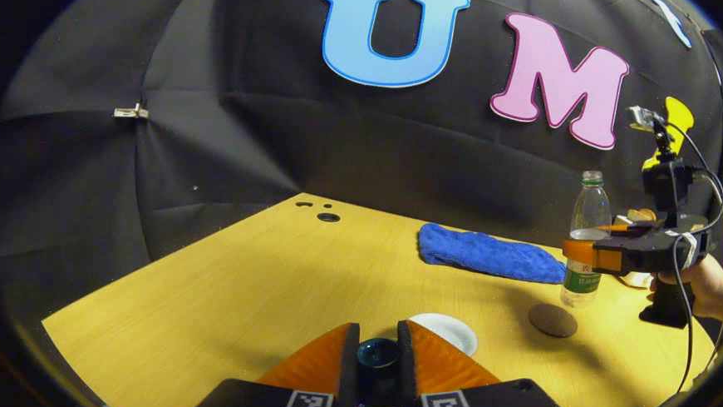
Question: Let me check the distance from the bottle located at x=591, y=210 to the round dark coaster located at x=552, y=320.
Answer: 8.3 inches

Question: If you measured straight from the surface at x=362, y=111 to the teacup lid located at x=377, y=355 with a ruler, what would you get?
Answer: 22.4 inches

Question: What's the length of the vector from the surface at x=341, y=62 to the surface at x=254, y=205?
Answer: 20.3 inches

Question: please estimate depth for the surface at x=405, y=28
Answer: 18.1 inches

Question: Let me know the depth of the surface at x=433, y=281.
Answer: 16.0 inches

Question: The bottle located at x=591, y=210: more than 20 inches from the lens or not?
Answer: No

